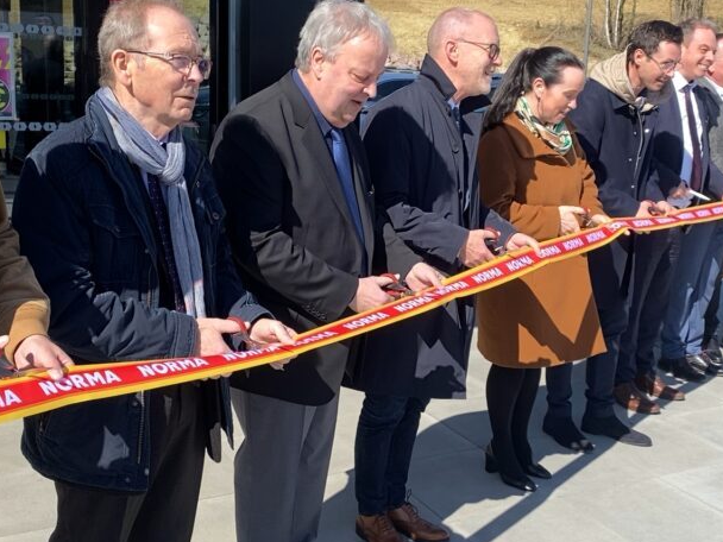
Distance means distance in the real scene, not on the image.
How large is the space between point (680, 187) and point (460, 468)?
2.20 meters

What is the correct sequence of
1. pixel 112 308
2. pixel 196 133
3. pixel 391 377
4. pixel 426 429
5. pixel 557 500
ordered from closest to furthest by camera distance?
pixel 112 308 < pixel 391 377 < pixel 557 500 < pixel 426 429 < pixel 196 133

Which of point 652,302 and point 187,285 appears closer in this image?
point 187,285

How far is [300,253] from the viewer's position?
309cm

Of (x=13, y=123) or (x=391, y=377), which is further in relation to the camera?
(x=13, y=123)

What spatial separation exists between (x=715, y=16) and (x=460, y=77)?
4571cm

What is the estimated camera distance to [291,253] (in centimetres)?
307

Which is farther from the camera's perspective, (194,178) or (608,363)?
(608,363)

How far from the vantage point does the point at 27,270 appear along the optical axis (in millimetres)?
2318

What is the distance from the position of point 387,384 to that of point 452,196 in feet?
2.65

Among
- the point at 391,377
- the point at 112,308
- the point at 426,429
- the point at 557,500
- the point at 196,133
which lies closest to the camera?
the point at 112,308

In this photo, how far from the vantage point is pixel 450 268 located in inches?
153

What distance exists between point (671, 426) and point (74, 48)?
4339mm

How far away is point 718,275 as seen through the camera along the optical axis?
6432 mm

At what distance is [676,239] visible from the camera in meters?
5.66

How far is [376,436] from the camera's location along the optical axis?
384 centimetres

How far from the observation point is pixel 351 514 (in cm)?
419

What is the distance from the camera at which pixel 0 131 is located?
19.5ft

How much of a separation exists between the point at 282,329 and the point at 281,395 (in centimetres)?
46

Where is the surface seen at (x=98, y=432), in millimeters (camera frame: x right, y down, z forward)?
(-665, 407, 2397)

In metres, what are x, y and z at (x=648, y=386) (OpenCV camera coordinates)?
(1.79, 0.72, 5.86)

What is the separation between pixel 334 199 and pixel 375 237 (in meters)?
0.53

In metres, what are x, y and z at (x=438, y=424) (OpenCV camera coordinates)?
(0.43, 0.86, 5.29)
